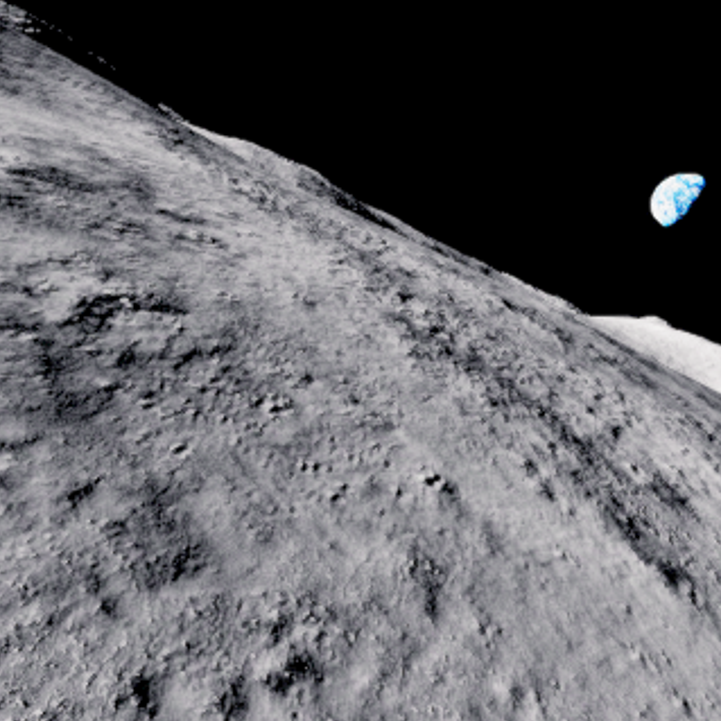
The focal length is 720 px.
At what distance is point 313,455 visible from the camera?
16.6 m

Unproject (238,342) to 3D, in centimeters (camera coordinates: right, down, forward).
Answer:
(-317, -62, 2103)

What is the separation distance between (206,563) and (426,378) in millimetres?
14557

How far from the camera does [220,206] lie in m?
42.4

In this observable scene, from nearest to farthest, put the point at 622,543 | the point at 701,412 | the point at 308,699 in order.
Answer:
the point at 308,699 < the point at 622,543 < the point at 701,412

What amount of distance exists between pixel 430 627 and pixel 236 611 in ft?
10.7

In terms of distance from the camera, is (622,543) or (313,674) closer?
(313,674)

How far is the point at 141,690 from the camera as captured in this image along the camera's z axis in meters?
9.60

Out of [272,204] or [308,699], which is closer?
[308,699]

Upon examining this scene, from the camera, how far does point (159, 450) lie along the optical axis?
14.3m

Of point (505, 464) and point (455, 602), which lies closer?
point (455, 602)

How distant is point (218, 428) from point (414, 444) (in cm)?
559

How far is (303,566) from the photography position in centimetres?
1285

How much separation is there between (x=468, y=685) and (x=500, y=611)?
2308 millimetres

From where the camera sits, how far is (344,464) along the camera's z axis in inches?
659

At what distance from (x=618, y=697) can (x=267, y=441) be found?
8.27 m

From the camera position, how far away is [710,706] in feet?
44.1

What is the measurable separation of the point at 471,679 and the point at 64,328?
11.2m

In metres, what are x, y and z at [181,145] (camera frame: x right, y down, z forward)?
(-16.11, -20.19, 69.17)

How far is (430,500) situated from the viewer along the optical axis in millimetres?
16805

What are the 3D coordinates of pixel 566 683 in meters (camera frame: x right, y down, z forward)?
(3.50, 5.29, 12.53)

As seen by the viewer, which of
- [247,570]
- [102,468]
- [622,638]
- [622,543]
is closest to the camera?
[247,570]

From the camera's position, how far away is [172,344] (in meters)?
19.0
